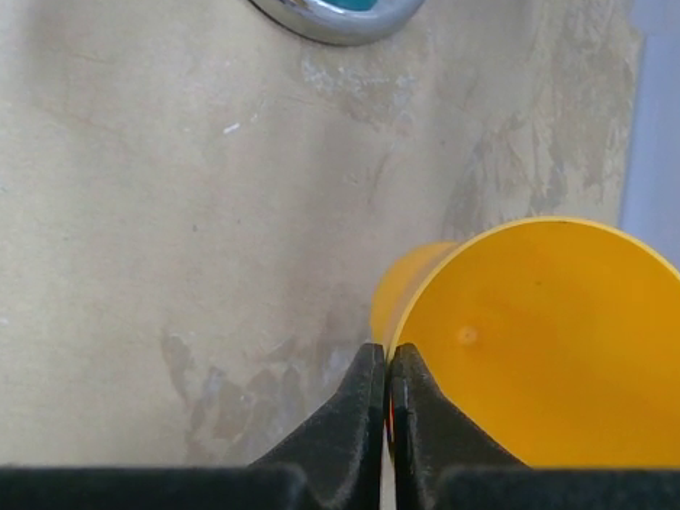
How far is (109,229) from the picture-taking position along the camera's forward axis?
0.294 meters

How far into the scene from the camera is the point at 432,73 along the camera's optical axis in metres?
0.390

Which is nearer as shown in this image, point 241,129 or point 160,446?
point 160,446

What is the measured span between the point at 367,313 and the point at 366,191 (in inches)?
2.77

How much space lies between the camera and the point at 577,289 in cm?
15.6

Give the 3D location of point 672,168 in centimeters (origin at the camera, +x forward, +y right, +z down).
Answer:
(48.8, 26.7, -7.0)

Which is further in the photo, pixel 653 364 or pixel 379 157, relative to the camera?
pixel 379 157

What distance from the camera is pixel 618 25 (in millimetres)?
488

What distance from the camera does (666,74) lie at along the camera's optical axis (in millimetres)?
508

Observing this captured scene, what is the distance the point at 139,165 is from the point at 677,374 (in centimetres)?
24.4

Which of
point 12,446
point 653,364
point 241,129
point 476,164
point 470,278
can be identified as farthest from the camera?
point 476,164

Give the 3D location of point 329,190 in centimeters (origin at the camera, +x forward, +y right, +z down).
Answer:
(35.3, -0.5, -3.5)

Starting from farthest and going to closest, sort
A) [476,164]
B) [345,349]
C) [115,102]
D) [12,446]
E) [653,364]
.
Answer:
1. [476,164]
2. [345,349]
3. [115,102]
4. [12,446]
5. [653,364]

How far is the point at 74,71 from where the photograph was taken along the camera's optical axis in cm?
28.7

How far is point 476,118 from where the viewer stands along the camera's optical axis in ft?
1.345

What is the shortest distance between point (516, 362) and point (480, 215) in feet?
0.795

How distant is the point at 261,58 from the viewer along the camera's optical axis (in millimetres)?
332

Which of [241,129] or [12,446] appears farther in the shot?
[241,129]

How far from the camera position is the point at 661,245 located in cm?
48.3

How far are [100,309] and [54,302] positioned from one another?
1.9cm

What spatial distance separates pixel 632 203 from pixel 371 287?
0.265 meters

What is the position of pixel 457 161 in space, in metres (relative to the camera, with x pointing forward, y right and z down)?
(0.401, 0.075, -0.059)

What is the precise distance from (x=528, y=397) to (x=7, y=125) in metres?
0.234
